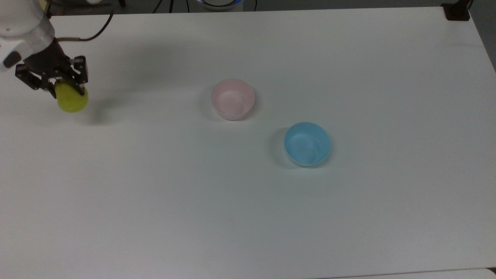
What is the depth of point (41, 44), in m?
0.625
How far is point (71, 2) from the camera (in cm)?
56.7
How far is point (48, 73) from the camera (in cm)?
72.0
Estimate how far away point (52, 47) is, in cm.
65.6
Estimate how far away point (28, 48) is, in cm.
61.1
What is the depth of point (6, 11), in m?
0.545
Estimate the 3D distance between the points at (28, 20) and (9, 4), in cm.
4.3
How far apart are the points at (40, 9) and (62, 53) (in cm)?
10.4
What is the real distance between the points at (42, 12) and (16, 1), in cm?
6.7
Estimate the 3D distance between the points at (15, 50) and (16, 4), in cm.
8.5
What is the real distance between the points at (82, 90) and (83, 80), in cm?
4.6
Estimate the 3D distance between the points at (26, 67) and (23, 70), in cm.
1.0
